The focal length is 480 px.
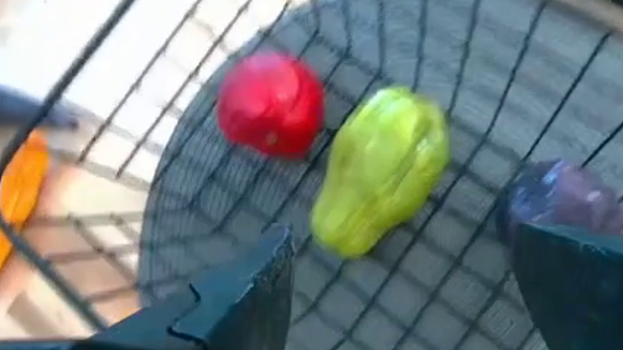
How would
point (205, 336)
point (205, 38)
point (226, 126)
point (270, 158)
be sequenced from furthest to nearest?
point (205, 38), point (270, 158), point (226, 126), point (205, 336)

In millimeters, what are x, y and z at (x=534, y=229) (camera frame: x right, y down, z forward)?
(43, 11, 88)

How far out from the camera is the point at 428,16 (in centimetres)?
33.4

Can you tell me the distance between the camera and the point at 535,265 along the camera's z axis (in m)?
0.088

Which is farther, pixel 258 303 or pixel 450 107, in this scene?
pixel 450 107

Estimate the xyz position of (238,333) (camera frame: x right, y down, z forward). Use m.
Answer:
(-0.010, 0.022, 0.070)

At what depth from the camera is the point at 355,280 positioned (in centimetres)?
30.8

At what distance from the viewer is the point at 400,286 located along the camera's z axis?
0.983 ft

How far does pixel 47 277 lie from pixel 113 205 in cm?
15.3

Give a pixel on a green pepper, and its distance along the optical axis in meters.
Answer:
(383, 169), 0.255 meters

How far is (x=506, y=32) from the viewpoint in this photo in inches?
12.42

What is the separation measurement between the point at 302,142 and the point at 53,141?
22.1 cm

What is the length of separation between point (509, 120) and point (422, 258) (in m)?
0.108

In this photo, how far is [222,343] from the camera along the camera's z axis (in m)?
0.065

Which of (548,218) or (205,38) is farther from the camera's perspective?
(205,38)

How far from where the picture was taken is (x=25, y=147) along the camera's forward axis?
0.380 meters

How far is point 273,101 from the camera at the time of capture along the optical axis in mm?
286

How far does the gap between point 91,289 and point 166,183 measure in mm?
92
